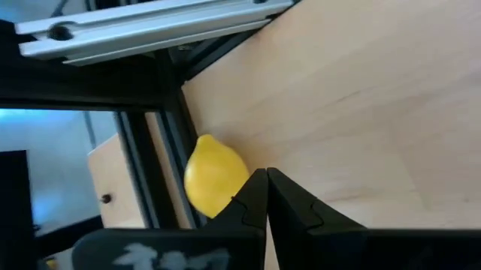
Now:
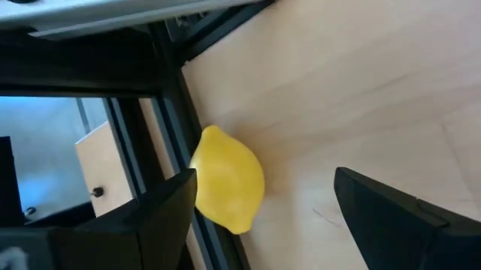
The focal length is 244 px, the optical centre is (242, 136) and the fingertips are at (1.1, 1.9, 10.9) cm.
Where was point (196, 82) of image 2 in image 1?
[193, 98]
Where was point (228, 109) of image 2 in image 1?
[221, 120]
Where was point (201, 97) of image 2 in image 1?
[197, 110]
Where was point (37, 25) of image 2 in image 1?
[70, 55]
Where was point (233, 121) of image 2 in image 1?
[224, 130]
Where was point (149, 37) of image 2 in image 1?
[154, 61]
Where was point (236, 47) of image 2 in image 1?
[227, 68]
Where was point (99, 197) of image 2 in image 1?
[108, 203]
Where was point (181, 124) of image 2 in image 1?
[180, 135]
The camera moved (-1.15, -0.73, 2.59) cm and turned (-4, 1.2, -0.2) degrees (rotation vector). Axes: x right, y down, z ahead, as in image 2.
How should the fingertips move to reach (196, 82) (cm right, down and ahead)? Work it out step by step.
Match in image 1: (193, 98)
Lens distortion: small
With the camera's turn undone = (193, 98) rotated by (4, -1.2, 0.2) degrees = (187, 80)
Parallax in x = 187 - 196 = -9 px, too small to triangulate
Estimated depth ≈ 17.5 cm
Right of the camera = (x - centre x) · depth / focal length = (196 - 242) · 17.5 / 244 = -3.3 cm
Down from the camera = (y - centre y) · depth / focal length = (82 - 136) · 17.5 / 244 = -3.9 cm
From the fingertips = (right, down, depth) - fingertips = (-3.3, -3.9, 17.5) - (1.1, 1.9, 10.9) = (-4.4, -5.8, 6.6) cm
Is that point where the fingertips would close? no
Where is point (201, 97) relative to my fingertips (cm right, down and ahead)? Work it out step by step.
Match in image 1: (197, 110)
Lens distortion: small, but the point shifts too little to triangulate reliably
Estimated depth ≈ 17.4 cm
Right of the camera = (x - centre x) · depth / focal length = (201 - 242) · 17.4 / 244 = -2.9 cm
Down from the camera = (y - centre y) · depth / focal length = (97 - 136) · 17.4 / 244 = -2.8 cm
From the fingertips = (right, down, depth) - fingertips = (-2.9, -2.8, 17.4) - (1.1, 1.9, 10.9) = (-4.0, -4.7, 6.5) cm
Is that point where the fingertips would close? no
